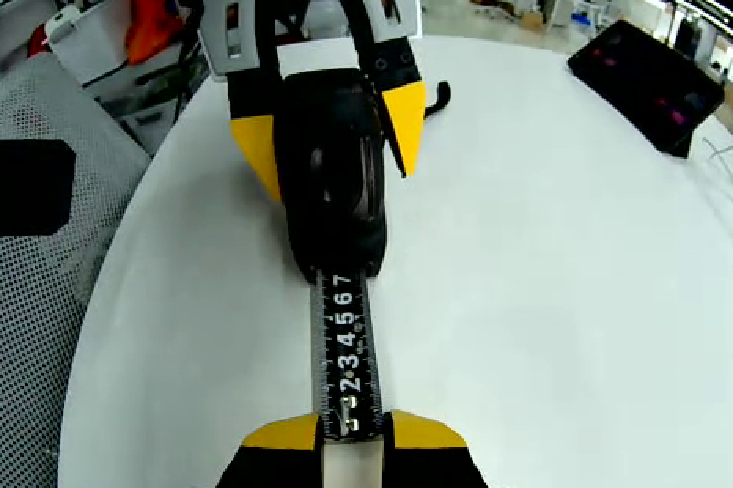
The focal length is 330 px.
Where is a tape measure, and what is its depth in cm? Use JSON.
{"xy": [348, 399], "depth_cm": 12.1}
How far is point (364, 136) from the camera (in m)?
0.132
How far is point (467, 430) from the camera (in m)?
0.122
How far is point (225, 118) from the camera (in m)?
0.297
